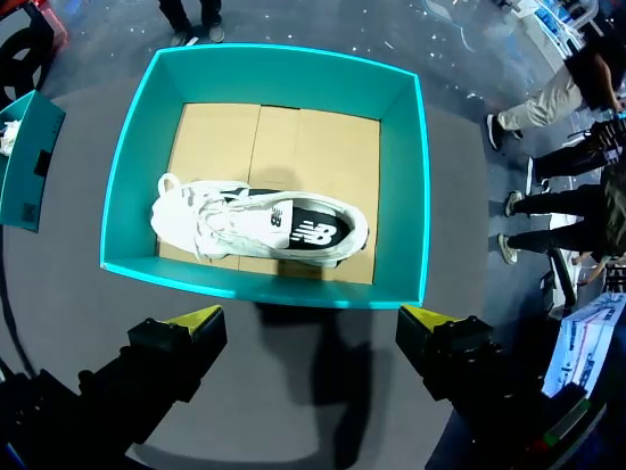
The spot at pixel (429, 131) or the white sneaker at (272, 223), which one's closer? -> the white sneaker at (272, 223)
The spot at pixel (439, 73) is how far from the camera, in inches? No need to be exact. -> 54 inches
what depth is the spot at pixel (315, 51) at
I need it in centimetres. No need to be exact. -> 24 centimetres
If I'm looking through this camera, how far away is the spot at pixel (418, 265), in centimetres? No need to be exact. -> 25 centimetres
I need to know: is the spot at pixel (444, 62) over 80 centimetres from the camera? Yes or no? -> yes
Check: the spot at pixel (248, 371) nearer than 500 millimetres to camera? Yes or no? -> yes
